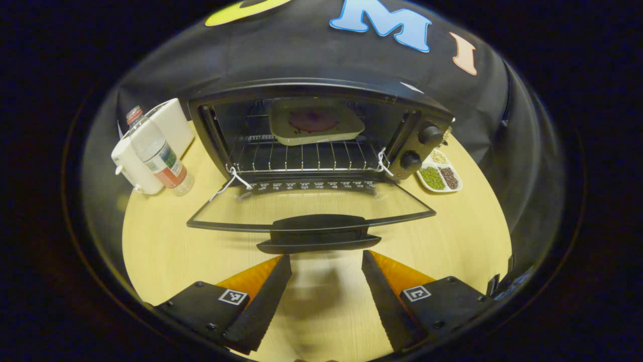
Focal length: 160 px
Q: What distance is the divided bean dish at [438, 173] from the camera at?
[A] 0.60 meters
[B] 0.31 meters
A: B
Q: What distance is the black electric oven at [321, 136] from the camera at?
[A] 0.24 meters
[B] 0.52 meters
A: A
Q: What distance is point [360, 172] from the camera at?
[A] 0.39 meters
[B] 0.27 meters
A: B
Q: What distance is point [457, 190] from the camera at?
[A] 0.29 meters
[B] 0.45 meters
A: A
Q: What distance is point [450, 191] from the camera at?
[A] 0.28 meters
[B] 0.08 meters
[C] 0.18 meters
[D] 0.12 meters
A: A
Q: What distance is point [420, 275] from the camera at?
[A] 0.08 meters
[B] 0.15 meters
A: A
Q: Quick one: depth of point [297, 127]?
[A] 0.16 meters
[B] 0.24 meters
[C] 0.11 meters
[D] 0.07 meters
A: B
Q: Is it more than 0.094 meters from the camera to point [236, 248]?
[A] Yes
[B] No
A: A
